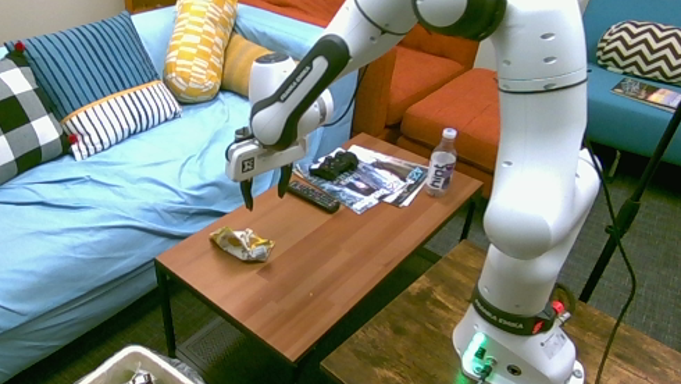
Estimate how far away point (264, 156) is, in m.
1.168
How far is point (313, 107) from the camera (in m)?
1.010
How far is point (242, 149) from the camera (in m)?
1.122
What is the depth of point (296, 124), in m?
0.965
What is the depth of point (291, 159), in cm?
121.7
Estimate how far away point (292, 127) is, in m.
0.958
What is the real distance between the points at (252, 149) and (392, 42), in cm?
38.2
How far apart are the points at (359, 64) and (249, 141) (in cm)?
32.9
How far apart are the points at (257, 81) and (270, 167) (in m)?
0.208
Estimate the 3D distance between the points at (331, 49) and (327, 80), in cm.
4.9
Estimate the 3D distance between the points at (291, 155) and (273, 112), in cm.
26.2
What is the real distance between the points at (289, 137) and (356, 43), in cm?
20.1
